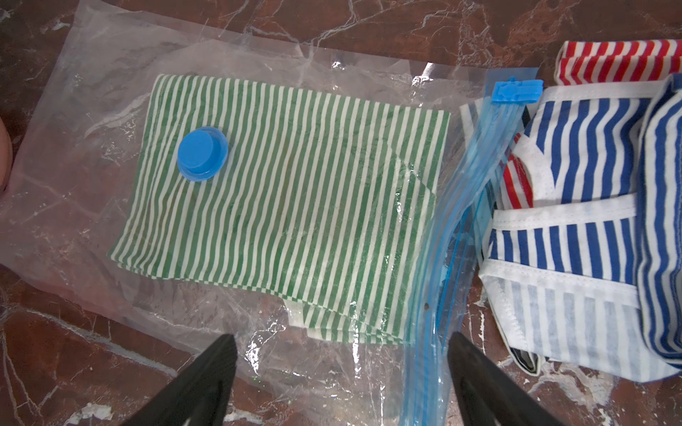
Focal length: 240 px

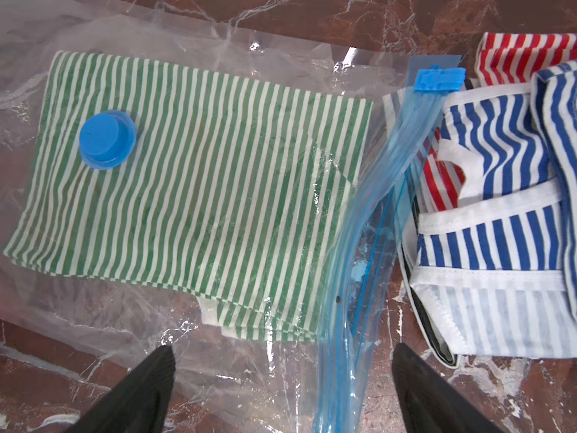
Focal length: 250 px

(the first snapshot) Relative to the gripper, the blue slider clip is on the right.
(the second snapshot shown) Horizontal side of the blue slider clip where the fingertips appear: left
